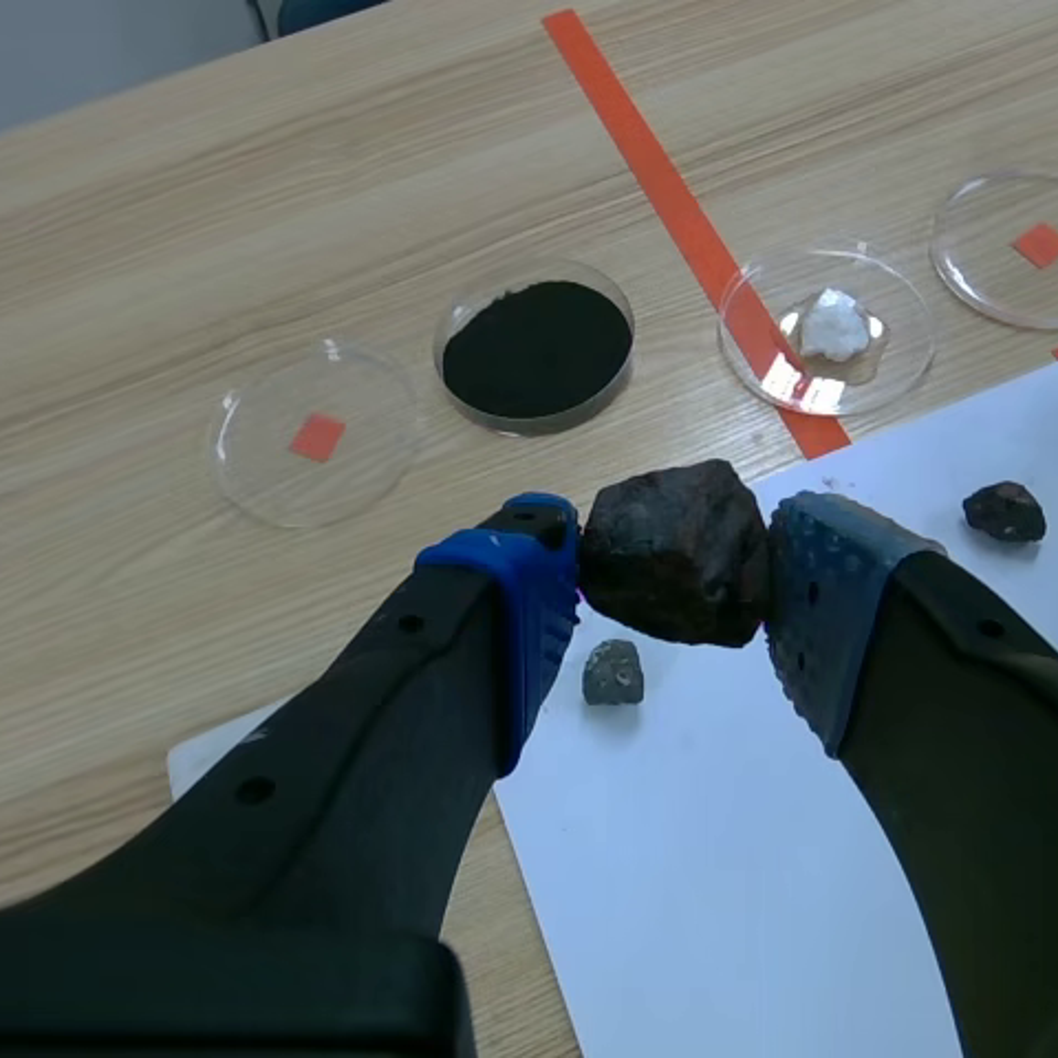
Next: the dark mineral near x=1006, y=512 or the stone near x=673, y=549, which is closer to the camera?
the stone

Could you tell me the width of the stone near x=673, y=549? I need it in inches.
1.2 in

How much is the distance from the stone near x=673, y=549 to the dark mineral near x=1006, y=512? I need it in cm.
22.6 cm

